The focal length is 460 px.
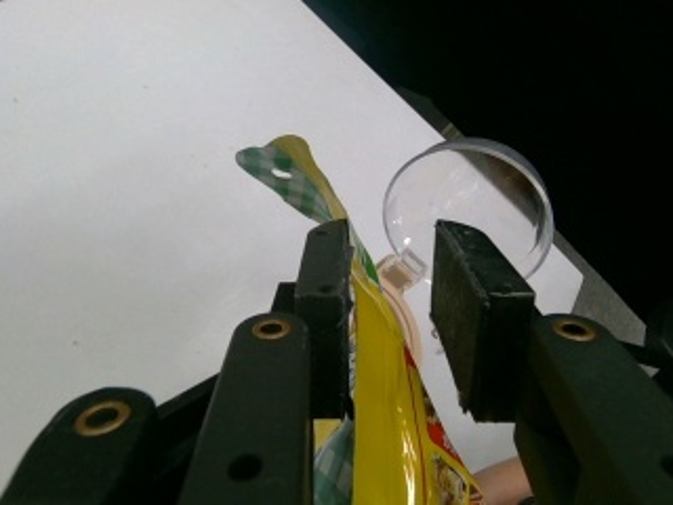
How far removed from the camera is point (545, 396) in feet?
0.236

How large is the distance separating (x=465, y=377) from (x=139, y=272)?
248mm

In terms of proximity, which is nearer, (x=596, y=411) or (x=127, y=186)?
(x=596, y=411)

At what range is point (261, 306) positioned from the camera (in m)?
0.310

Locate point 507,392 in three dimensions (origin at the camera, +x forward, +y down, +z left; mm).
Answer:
(84, 26, -32)

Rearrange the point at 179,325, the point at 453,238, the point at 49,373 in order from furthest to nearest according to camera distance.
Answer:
1. the point at 179,325
2. the point at 49,373
3. the point at 453,238

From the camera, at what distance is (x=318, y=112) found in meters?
0.415

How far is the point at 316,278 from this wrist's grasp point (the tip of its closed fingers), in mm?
33

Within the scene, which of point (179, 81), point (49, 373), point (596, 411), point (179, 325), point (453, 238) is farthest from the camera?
point (179, 81)

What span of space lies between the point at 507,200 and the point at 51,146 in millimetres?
280

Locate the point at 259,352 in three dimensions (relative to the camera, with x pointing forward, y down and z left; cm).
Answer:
(6.8, 1.5, 1.1)

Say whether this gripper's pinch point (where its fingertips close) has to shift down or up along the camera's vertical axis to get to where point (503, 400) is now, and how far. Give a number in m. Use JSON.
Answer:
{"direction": "down", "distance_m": 0.020}

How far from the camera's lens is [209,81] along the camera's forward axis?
1.233 ft

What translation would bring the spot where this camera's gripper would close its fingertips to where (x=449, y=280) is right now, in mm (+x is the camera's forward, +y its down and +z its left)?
(-15, -1, -12)

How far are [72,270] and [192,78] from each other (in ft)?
0.606

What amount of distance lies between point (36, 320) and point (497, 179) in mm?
250

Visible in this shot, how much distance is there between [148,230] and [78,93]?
0.374 feet

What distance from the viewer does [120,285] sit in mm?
278

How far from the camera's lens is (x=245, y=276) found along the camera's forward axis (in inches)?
12.40

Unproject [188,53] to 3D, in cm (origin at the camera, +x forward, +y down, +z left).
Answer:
(38.0, -16.5, 12.3)

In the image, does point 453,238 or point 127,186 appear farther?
point 127,186

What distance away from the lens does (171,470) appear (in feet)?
0.204

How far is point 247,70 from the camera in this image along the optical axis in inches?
15.74

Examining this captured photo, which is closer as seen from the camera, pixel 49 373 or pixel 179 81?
pixel 49 373

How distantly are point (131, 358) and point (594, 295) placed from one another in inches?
62.18

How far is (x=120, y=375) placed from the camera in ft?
0.841

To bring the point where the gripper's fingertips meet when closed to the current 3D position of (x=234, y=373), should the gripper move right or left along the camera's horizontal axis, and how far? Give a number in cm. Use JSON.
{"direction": "left", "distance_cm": 2.7}
